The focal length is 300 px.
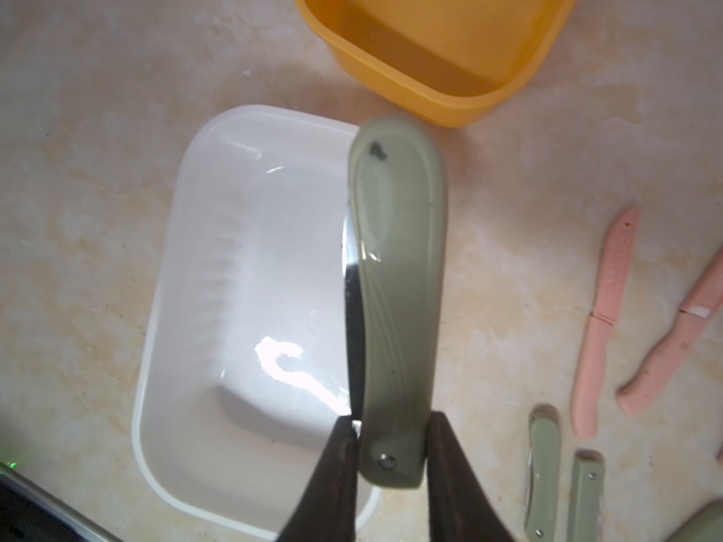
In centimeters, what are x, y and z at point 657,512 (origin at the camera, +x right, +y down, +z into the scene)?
(23.6, 17.9, 22.4)

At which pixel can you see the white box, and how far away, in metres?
(196, 262), 0.222 metres

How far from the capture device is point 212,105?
0.26 meters

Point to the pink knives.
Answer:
(603, 323)

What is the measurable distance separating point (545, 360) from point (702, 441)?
5.29 inches

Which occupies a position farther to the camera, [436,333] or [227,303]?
[227,303]

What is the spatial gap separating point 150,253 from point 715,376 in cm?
46.6

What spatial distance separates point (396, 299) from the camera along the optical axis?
75mm

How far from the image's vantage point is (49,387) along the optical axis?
11.44 inches

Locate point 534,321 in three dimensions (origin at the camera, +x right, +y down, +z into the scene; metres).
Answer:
(0.139, 0.038, 0.232)

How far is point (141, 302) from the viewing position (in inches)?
10.91

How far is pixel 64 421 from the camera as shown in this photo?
290 mm

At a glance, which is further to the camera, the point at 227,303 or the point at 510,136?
the point at 227,303

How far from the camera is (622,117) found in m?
0.22

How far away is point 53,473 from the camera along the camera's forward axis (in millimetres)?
293

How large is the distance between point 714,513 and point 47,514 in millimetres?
555

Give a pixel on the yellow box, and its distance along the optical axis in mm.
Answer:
(477,109), 173 mm

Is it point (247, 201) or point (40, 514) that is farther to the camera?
point (40, 514)

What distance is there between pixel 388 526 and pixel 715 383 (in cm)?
28.1

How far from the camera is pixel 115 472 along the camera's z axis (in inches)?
11.25
